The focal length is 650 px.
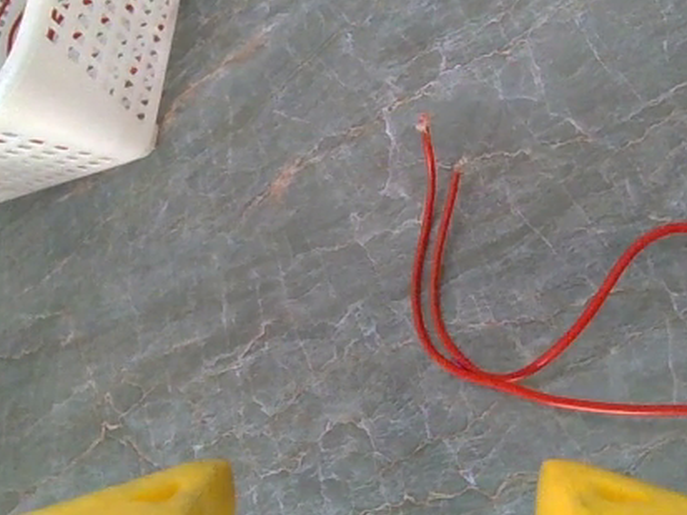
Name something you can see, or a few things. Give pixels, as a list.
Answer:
- red wire (614, 404)

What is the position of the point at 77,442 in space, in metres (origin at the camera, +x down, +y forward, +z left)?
(0.095, 0.341, 0.136)

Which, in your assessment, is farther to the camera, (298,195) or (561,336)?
(298,195)

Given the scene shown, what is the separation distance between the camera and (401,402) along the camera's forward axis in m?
0.247

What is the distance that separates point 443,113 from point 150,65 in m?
0.198

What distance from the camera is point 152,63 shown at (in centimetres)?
39.0

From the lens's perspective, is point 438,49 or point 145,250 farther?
point 145,250

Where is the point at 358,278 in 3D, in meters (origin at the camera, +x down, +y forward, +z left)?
(0.009, 0.277, -0.007)

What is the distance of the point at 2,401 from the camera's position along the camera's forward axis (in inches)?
15.30

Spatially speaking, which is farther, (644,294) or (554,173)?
(554,173)

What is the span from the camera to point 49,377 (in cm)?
37.2

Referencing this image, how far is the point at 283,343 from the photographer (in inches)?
11.34

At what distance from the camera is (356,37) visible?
328 mm

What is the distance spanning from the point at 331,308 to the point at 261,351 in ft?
0.131

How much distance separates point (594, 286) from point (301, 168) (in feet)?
0.506

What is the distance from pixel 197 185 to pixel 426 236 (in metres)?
0.149

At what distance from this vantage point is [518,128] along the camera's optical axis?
25.8 centimetres

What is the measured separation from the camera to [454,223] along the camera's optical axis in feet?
0.853
